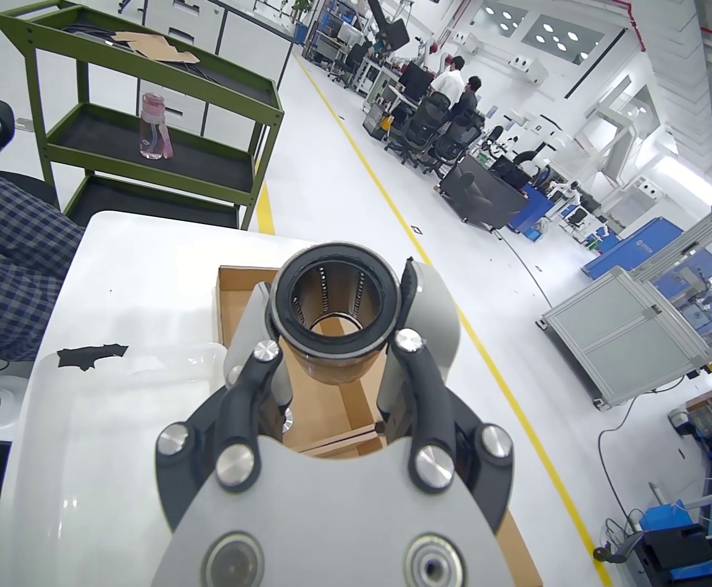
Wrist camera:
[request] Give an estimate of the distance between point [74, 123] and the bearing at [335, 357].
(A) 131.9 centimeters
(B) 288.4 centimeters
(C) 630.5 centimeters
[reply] (A) 131.9 centimeters
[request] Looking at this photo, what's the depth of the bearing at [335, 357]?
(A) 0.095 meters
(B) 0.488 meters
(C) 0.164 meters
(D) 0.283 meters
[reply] (A) 0.095 meters
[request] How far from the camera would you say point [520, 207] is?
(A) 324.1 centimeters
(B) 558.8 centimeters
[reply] (A) 324.1 centimeters
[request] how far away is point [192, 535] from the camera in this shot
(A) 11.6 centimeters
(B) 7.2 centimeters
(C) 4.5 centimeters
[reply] (C) 4.5 centimeters
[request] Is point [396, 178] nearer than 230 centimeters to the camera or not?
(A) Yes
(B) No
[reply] (B) No
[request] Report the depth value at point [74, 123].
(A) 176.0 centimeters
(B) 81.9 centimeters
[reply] (B) 81.9 centimeters
